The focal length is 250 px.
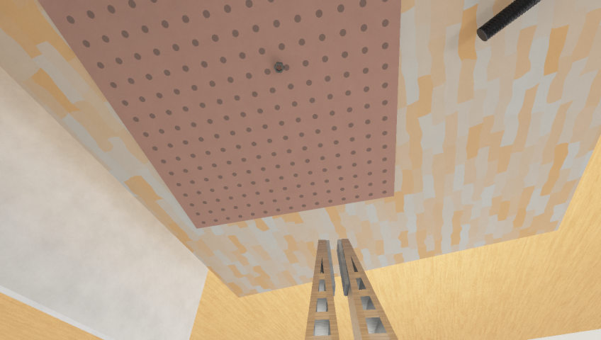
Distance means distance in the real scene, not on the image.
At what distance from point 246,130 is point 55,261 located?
17.30 inches

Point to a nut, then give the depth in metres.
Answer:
[277, 70], 0.358 metres

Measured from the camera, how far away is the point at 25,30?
32.4 centimetres

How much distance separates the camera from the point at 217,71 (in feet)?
1.182

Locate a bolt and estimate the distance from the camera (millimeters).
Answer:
(504,18), 308 millimeters

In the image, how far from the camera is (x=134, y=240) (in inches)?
25.33

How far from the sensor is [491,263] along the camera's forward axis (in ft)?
7.172

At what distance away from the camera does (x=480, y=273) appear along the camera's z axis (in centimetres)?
227.2

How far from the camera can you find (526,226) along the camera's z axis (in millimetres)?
603

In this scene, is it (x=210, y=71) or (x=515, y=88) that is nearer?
(x=210, y=71)

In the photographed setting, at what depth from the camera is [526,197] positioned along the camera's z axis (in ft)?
1.781

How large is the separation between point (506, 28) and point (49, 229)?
82.3 cm

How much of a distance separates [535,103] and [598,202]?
2.186 metres

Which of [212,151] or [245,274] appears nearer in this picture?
[212,151]

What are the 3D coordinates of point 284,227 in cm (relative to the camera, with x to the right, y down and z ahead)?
(-3.6, 13.2, 57.5)

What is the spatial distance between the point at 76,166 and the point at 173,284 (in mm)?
398

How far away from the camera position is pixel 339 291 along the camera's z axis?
238.2 centimetres

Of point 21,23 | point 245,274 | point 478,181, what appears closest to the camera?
point 21,23

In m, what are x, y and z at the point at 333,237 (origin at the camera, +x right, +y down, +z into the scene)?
(0.079, 0.162, 0.603)
